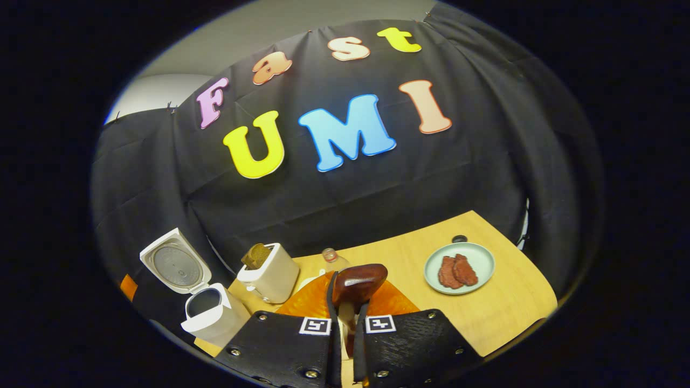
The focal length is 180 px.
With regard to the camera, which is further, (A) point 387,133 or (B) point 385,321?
(A) point 387,133

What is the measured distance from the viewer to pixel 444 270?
0.377m

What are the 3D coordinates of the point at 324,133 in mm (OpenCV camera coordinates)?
(-92, -301, 672)

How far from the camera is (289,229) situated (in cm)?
81.1

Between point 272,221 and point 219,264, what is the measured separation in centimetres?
57.3

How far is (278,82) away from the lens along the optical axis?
60.3 centimetres

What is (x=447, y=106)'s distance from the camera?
1.875ft

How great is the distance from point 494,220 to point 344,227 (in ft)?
2.653

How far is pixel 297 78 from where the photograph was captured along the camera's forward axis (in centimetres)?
59.7

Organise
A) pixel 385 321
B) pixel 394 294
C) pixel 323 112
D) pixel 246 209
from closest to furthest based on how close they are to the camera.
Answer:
pixel 385 321 < pixel 394 294 < pixel 323 112 < pixel 246 209

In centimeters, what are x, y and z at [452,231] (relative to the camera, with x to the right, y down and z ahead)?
(38.3, 14.0, 53.1)

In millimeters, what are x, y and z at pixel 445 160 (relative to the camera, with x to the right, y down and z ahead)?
(430, -180, 650)

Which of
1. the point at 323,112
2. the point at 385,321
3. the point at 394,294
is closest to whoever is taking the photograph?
the point at 385,321

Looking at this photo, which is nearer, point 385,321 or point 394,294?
point 385,321

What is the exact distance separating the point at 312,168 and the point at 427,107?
1.937 ft

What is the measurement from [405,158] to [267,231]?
775 millimetres

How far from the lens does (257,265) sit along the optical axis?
45.3cm

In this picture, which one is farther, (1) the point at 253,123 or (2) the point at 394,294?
(1) the point at 253,123

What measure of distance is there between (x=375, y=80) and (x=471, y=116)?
1.573 ft

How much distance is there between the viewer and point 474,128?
572 mm

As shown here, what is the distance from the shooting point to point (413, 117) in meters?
0.616

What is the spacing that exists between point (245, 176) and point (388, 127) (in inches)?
27.65

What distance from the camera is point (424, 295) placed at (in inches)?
13.71
